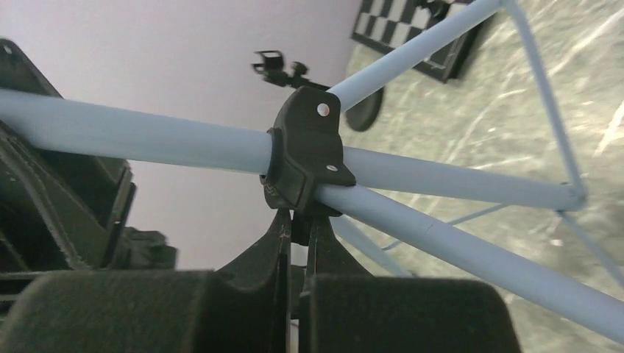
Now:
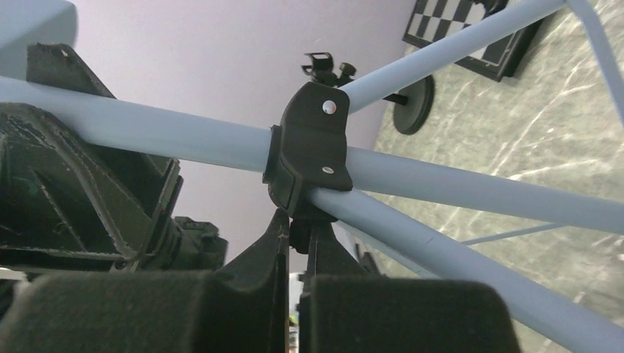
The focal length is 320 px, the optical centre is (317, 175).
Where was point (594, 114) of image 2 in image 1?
[528, 115]
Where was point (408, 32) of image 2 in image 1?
[356, 31]
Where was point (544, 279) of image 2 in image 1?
hidden
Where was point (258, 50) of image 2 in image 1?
[203, 46]
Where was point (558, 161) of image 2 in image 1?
[499, 158]
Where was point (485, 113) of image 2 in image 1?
[432, 112]
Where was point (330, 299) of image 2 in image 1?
on the gripper
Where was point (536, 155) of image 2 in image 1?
[480, 152]
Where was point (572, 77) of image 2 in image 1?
[508, 81]
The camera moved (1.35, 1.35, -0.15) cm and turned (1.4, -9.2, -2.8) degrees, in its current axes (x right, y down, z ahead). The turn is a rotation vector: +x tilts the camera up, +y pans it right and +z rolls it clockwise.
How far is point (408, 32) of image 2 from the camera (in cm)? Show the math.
Match in image 1: (356, 31)
Lens distortion: small
Corrected for the turn = (356, 31) rotated by (-1.4, 9.2, 2.8) degrees = (416, 39)
Shift in x = 416 − 408 = 8 px, too small to triangulate
Depth ≈ 60.2 cm
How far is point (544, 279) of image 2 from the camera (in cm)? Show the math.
Match in image 1: hidden, so can't triangulate
Depth ≈ 28.8 cm
